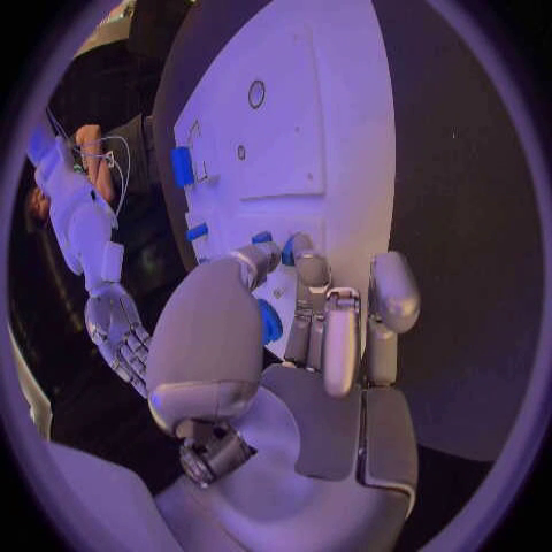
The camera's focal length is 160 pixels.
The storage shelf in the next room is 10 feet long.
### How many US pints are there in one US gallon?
8 pints

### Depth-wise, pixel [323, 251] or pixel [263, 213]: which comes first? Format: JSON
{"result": "pixel [323, 251]"}

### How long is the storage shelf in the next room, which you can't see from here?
The storage shelf in the next room is 10 feet long.

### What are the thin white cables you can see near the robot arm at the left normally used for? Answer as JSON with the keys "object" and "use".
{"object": "cable", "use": "carrying power or data"}

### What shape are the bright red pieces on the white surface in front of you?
The bright pieces are blue, not red.

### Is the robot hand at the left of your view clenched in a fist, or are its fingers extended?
Its fingers are extended.

